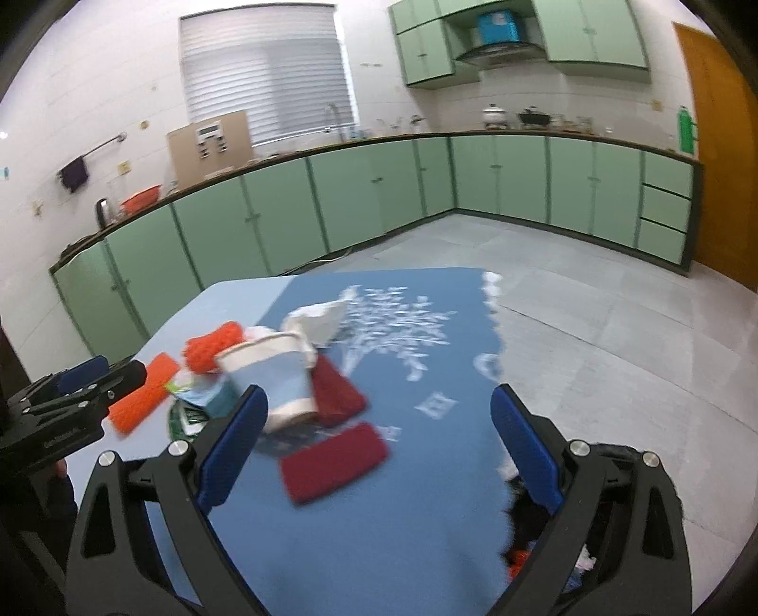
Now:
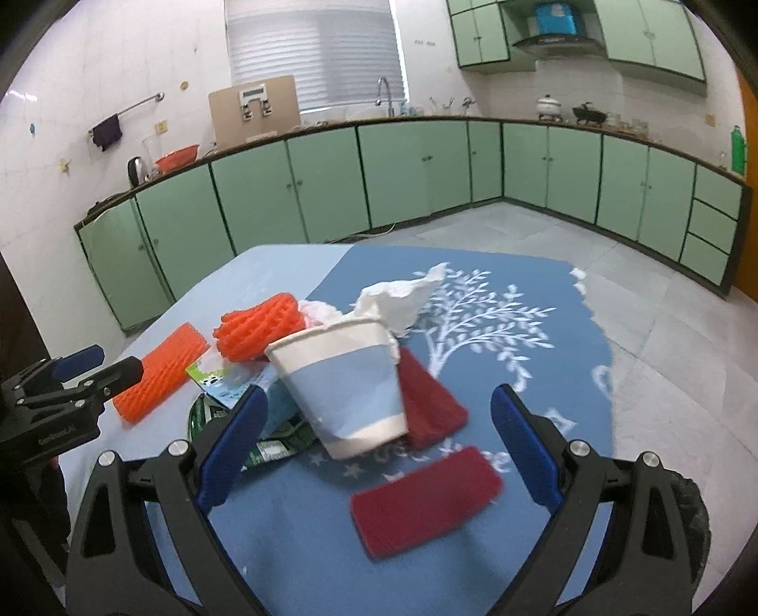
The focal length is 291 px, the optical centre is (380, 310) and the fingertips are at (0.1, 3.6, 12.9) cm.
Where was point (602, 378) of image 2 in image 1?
[487, 364]
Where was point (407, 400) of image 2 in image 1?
[318, 391]
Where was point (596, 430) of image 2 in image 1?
[475, 406]
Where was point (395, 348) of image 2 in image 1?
[310, 355]
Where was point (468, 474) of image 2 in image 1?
[361, 441]
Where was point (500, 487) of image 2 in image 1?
[389, 452]
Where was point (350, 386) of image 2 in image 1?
[270, 380]
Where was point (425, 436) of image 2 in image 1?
[331, 416]
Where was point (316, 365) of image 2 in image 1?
[246, 368]
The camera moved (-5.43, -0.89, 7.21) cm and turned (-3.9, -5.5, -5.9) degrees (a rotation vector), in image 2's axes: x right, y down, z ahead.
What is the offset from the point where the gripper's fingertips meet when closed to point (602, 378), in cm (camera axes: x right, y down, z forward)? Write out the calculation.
Same point in image 1: (487, 364)
Lens distortion: too large to triangulate
Estimated depth ≈ 17.2 cm
Right of the camera ≈ 17.2 cm
Down from the camera ≈ 5.3 cm
From the fingertips = (right, down, depth) − fingertips = (17.2, 5.3, 17.2) − (0.1, 3.6, 12.9) = (17.1, 1.7, 4.3) cm
Is that point where the fingertips would close? no
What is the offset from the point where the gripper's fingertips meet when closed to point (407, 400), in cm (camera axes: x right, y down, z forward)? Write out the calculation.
Same point in image 1: (318, 391)
Lens distortion: small
Corrected for the turn = (318, 391) rotated by (3.9, 5.5, 5.9) degrees = (341, 364)
Parallax in x = 341 − 407 = -66 px
Pixels from centre = 341 − 380 = -39 px
Depth = (focal length × move right − pixels from centre × move ahead) ÷ parallax = (291 × (-5.43) − (-39) × 7.21) ÷ (-66) = (-1580.13 − (-281.19)) ÷ (-66) = -1298.94 ÷ (-66) = 19.7 cm
Right of the camera ≈ 1.9 cm
Down from the camera ≈ 6.4 cm
From the fingertips = (right, down, depth) − fingertips = (1.9, 6.4, 19.7) − (0.1, 3.6, 12.9) = (1.8, 2.8, 6.8) cm
Is that point where the fingertips would close? no
